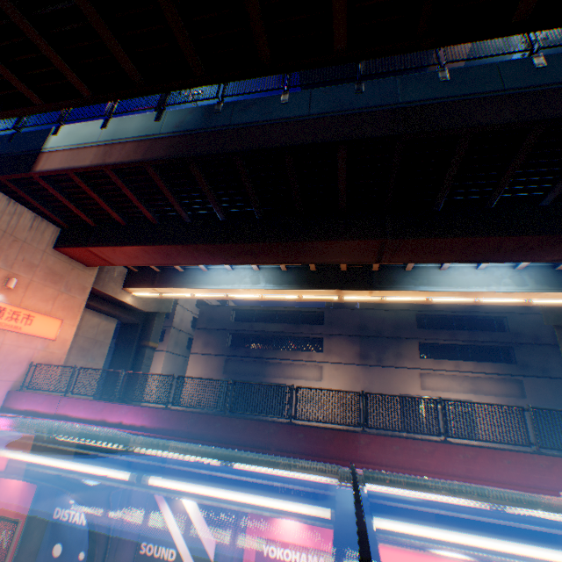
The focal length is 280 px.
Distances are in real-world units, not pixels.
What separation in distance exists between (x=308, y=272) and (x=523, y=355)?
2461 centimetres

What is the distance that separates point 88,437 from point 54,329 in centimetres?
1029

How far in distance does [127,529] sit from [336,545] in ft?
38.0

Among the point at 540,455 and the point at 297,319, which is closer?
the point at 540,455

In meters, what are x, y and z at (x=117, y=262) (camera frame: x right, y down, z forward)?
(-8.88, -1.02, 15.23)

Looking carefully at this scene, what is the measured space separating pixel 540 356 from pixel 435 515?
3299cm

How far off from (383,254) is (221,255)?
725cm

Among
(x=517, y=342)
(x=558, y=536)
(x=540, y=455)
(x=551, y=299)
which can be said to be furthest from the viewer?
(x=517, y=342)

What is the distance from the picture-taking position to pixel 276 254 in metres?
12.7

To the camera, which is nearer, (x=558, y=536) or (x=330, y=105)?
(x=558, y=536)

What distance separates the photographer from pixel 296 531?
8.36m

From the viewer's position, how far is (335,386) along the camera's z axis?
94.7 feet

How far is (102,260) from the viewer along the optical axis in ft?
49.9

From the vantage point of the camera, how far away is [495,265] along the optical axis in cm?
1482

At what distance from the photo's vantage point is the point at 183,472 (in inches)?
137

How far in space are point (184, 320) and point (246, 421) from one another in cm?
3022

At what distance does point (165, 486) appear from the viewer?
320 centimetres

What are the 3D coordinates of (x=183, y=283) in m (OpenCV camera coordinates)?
(-6.36, 0.14, 18.42)

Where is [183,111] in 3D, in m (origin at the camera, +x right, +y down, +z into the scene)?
(-3.72, -6.48, 10.77)

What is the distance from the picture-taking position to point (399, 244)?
36.1 ft

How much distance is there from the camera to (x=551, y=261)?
11117 mm

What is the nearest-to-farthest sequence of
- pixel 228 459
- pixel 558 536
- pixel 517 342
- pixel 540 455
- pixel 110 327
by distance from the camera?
1. pixel 558 536
2. pixel 228 459
3. pixel 540 455
4. pixel 110 327
5. pixel 517 342

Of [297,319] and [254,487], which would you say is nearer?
[254,487]
